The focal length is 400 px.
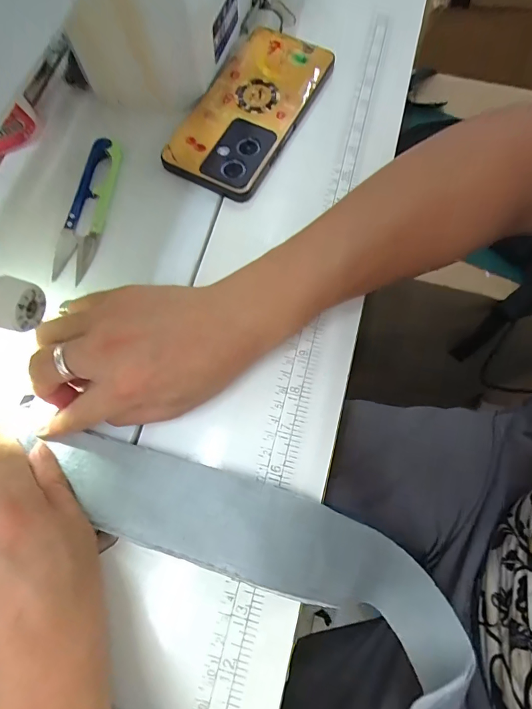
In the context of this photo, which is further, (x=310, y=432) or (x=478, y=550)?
(x=478, y=550)

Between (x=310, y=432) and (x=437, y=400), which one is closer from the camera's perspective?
(x=310, y=432)

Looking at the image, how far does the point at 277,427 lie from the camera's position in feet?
0.831

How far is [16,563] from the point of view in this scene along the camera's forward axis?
0.578 feet

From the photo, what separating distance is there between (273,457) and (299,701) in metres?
0.271

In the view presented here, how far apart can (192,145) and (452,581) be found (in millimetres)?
440

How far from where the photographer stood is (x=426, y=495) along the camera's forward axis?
0.393m

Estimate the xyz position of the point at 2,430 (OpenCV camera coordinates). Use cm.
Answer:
(-16.0, 4.6, 24.3)

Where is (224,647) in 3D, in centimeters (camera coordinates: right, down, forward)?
(-2.3, 15.9, 21.7)

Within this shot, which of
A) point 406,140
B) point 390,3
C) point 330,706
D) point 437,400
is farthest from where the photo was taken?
point 437,400

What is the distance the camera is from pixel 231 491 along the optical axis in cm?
22.9

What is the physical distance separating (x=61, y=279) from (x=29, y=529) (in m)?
0.171

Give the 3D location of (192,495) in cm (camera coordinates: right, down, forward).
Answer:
(-4.2, 8.0, 22.8)

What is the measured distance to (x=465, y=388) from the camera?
748 millimetres

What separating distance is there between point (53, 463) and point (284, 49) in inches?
13.77

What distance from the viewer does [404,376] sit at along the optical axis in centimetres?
76.8

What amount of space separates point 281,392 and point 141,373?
0.308ft

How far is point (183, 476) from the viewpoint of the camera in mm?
234

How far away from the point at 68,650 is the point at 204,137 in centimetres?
32.4

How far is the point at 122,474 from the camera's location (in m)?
0.236

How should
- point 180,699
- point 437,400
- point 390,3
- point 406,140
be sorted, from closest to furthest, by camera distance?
point 180,699, point 390,3, point 406,140, point 437,400

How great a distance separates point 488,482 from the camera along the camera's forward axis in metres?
0.383

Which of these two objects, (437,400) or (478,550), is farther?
(437,400)
